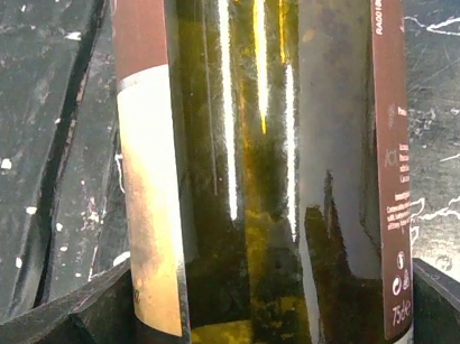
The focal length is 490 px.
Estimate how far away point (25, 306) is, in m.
0.242
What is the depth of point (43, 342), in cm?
8.2
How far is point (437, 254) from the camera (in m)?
0.212
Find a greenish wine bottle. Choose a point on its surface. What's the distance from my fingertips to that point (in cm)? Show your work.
Where the fingertips would meet: at (276, 266), depth ≈ 14.9 cm
Greenish wine bottle: at (256, 15), depth ≈ 9.1 cm
Ahead = object depth − fingertip depth = 9.1 − 14.9 = -5.8 cm
Right of the fingertips ≈ -0.3 cm
Down from the fingertips ≈ -5.5 cm
Total distance = √(ahead² + right² + down²) = √((-5.8)² + (-0.3)² + (-5.5)²) = 8.0 cm
